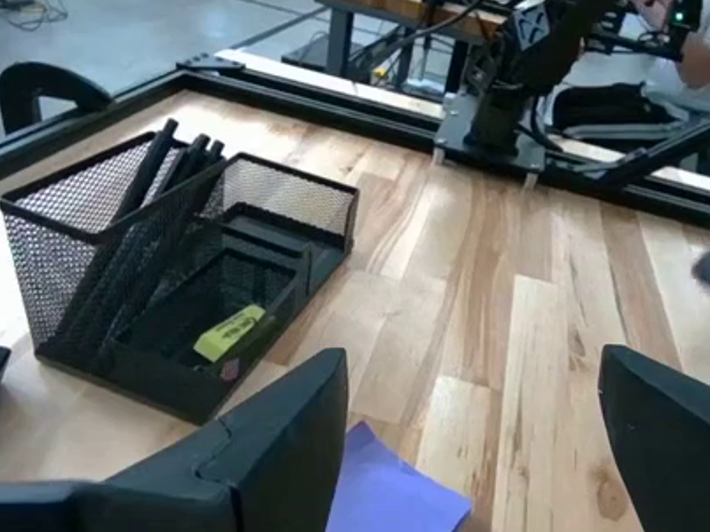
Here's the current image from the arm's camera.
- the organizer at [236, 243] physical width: 17 centimeters.
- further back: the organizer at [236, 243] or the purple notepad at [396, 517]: The organizer.
